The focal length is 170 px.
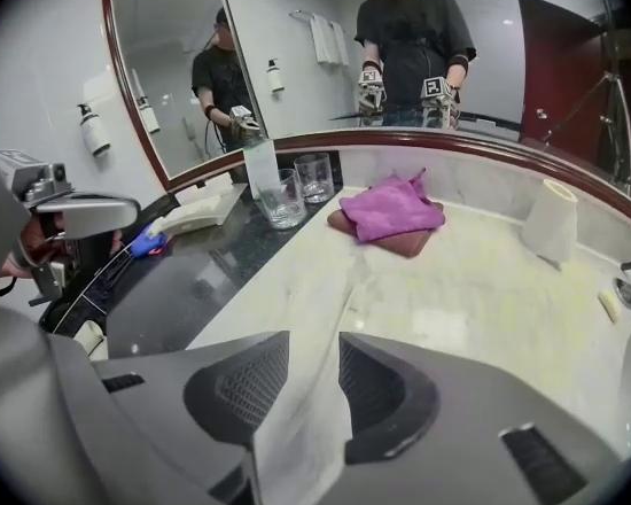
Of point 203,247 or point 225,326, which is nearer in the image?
point 225,326

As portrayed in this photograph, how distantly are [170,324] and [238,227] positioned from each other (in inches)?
9.31

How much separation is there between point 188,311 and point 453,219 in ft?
1.509

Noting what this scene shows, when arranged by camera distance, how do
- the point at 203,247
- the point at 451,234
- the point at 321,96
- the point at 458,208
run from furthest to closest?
1. the point at 321,96
2. the point at 203,247
3. the point at 458,208
4. the point at 451,234

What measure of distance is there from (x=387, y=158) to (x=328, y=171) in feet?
0.404

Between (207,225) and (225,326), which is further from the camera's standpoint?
(207,225)

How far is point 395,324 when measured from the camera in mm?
164

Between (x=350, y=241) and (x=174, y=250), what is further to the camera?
(x=174, y=250)

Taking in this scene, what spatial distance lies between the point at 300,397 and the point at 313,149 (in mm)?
441

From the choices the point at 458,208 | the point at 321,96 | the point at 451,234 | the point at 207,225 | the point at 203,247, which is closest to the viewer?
the point at 451,234

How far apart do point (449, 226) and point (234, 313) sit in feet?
1.152

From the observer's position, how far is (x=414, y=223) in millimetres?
228

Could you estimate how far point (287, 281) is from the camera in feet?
0.769

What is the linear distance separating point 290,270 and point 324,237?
82 mm

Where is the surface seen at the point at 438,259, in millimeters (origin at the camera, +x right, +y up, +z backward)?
(167, -11, -205)

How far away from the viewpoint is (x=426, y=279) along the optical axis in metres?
0.191

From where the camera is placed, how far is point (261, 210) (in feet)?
1.339

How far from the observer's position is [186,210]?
398 millimetres

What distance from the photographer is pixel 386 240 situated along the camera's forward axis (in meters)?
0.233

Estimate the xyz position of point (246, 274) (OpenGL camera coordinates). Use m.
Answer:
(-0.109, -0.036, -0.260)

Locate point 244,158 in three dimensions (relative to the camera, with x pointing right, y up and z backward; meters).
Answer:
(-0.192, 0.251, -0.412)

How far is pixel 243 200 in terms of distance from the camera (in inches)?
18.95

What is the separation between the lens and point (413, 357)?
0.068 m
